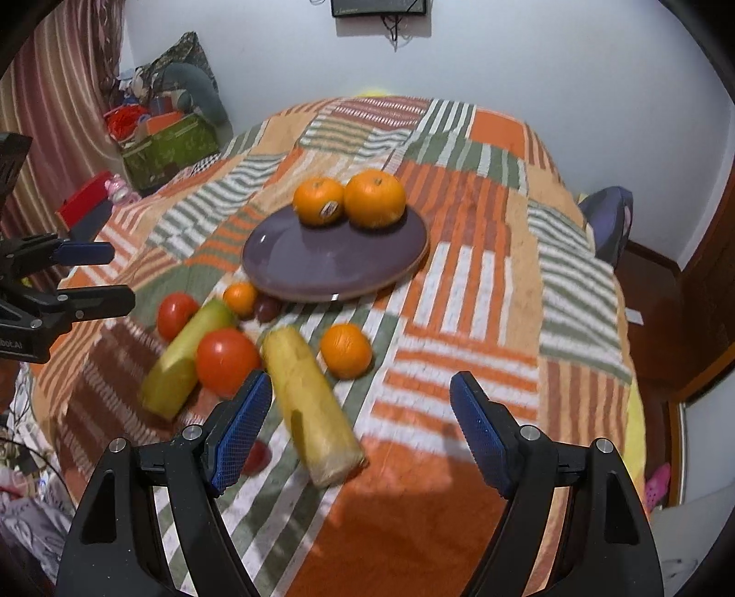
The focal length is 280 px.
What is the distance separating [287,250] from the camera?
290 mm

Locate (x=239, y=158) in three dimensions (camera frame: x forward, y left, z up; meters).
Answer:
(0.487, 0.245, 0.298)

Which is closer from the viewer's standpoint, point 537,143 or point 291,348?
point 291,348

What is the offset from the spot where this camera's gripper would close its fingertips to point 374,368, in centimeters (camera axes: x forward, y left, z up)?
(6.7, -0.9, -0.8)

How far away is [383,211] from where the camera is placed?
0.272 meters

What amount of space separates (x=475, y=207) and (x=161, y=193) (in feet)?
1.749

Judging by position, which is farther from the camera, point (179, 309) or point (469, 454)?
point (179, 309)

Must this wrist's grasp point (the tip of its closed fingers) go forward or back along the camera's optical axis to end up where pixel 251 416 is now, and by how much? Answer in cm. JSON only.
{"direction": "back", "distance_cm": 4.0}

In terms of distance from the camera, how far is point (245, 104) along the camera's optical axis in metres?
1.182

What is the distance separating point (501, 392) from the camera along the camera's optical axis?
17.6cm

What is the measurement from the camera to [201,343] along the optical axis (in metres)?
0.174

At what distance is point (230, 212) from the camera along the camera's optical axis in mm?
381

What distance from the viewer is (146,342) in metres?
0.220

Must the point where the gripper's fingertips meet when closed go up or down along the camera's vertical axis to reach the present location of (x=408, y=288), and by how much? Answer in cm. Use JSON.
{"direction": "up", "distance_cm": 5.0}

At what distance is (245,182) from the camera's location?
0.444 metres

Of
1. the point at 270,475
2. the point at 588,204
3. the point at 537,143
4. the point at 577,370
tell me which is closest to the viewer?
the point at 270,475

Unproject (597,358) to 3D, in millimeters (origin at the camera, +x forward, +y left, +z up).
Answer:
(186, -215, -49)

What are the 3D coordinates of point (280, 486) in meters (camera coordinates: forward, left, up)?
(0.140, 0.047, -0.109)

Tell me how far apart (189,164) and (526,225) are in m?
1.599

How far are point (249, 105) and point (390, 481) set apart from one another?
5.566ft

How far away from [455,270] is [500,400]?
0.412 feet

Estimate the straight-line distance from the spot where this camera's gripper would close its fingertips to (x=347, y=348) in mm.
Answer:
52

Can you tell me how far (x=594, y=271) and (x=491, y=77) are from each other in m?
1.103

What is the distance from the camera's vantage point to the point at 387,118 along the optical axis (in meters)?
0.484

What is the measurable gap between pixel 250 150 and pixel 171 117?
1.134 metres

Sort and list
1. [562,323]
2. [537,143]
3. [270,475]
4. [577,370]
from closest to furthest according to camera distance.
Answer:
1. [270,475]
2. [577,370]
3. [562,323]
4. [537,143]

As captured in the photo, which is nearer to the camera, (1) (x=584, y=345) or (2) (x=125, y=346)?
(1) (x=584, y=345)
